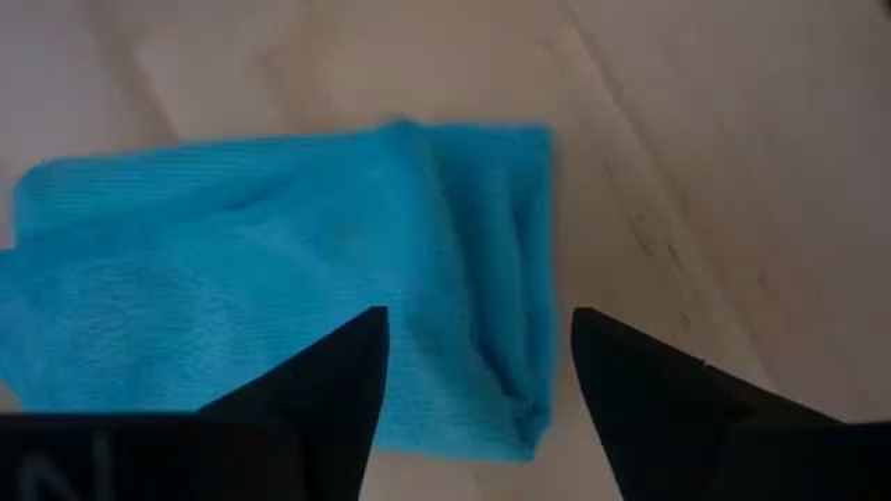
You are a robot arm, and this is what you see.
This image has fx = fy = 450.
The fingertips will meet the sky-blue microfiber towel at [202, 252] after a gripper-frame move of 9.5 cm to the left, 0.4 cm up and 4.8 cm forward.
